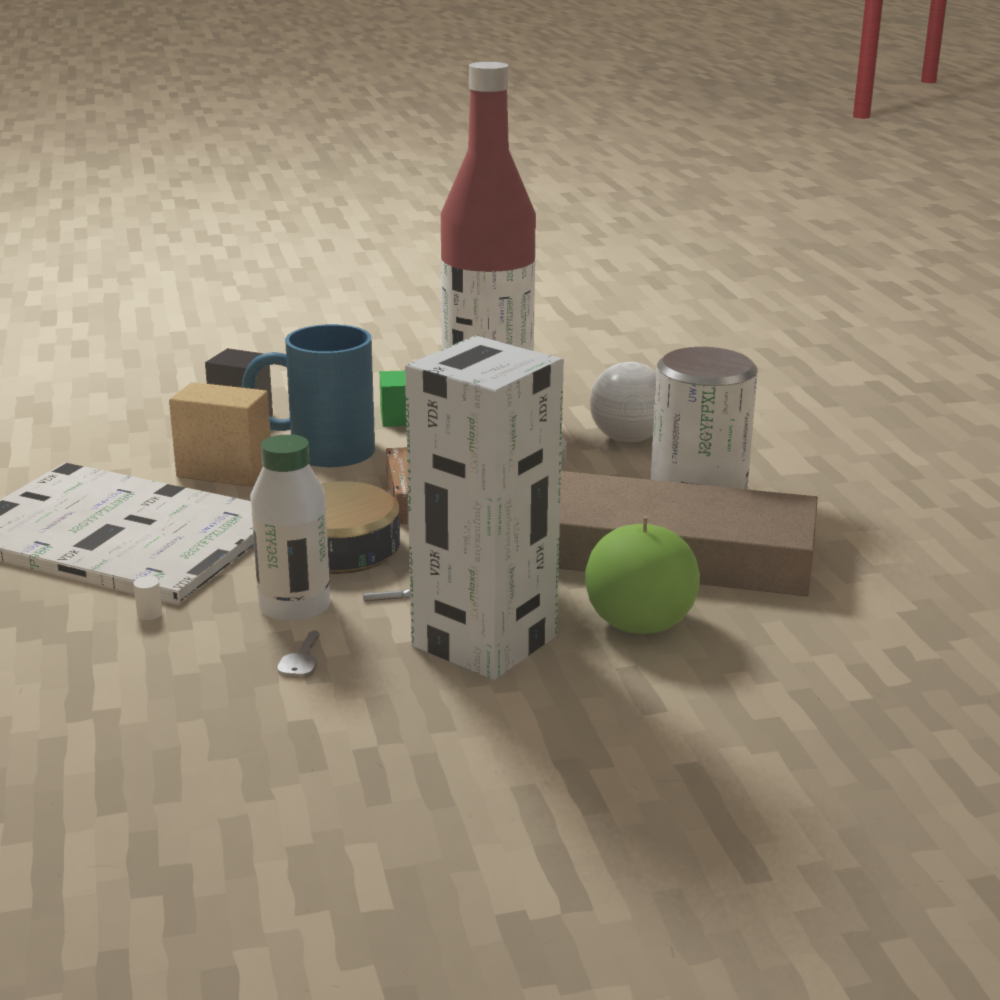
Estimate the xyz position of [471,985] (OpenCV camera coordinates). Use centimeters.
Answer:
(-1.3, 22.2, 68.4)

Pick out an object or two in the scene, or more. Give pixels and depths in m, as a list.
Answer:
- can [704, 417]: 1.087 m

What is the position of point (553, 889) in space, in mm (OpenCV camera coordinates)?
(27, 193, 744)

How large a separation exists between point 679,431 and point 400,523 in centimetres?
21.6

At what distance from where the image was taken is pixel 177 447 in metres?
1.168

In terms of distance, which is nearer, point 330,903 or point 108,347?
point 330,903

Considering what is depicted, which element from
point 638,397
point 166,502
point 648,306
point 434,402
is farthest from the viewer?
point 648,306

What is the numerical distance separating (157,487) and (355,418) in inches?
6.45

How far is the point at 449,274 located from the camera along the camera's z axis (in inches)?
46.79

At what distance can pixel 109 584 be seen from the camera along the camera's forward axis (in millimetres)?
1017

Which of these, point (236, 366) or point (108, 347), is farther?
point (108, 347)

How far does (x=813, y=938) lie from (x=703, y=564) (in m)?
0.348

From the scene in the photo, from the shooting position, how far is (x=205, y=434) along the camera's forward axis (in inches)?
45.51

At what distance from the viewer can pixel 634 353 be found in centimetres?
144.3

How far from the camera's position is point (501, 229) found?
1.159 meters

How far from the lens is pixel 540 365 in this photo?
0.870m

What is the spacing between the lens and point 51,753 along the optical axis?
0.845 metres

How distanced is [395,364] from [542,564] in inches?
20.85
